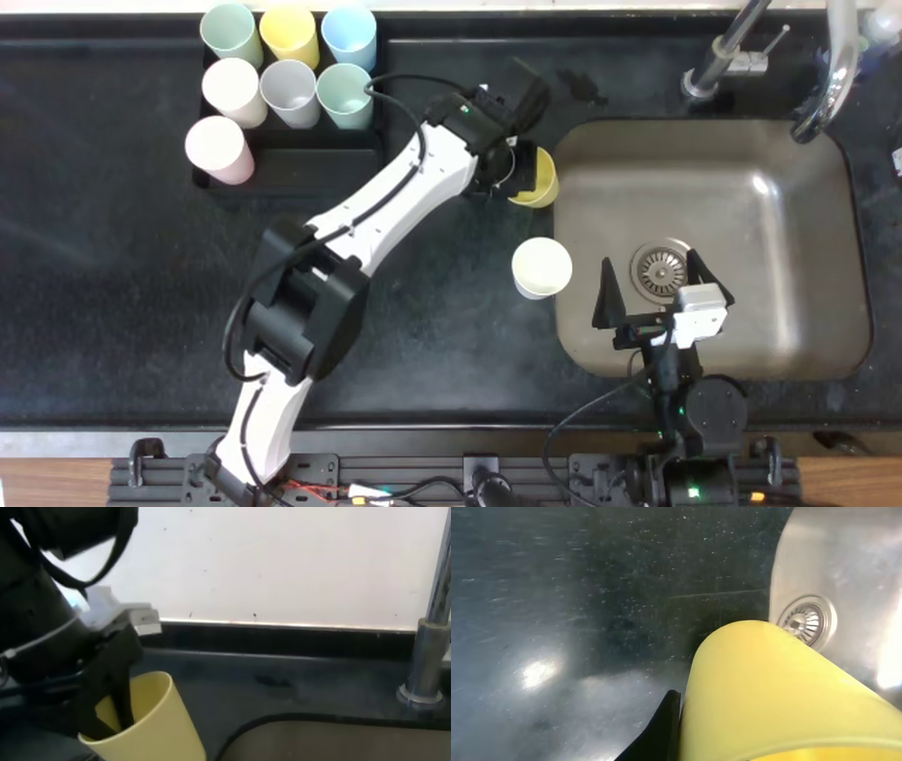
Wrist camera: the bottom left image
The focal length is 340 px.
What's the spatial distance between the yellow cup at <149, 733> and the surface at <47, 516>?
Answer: About 14.5 cm.
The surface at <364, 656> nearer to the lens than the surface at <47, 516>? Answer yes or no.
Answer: No.
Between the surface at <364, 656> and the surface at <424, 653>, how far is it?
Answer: About 12.0 cm.
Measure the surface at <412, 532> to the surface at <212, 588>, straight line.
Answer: About 27.8 cm.
